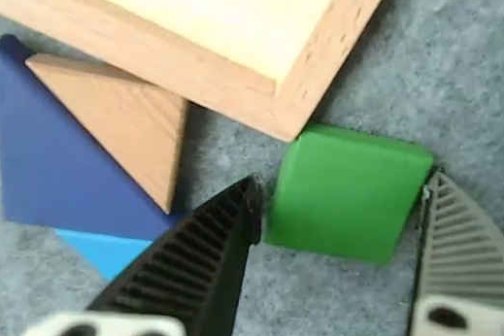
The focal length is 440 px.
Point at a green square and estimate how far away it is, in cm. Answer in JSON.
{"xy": [349, 193], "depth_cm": 11.1}
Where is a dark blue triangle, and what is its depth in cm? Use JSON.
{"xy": [29, 151], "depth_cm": 10.5}
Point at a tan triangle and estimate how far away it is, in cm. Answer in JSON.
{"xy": [121, 117], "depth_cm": 10.2}
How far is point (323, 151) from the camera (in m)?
0.106
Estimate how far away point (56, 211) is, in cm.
11.3
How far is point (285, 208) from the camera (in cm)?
11.3
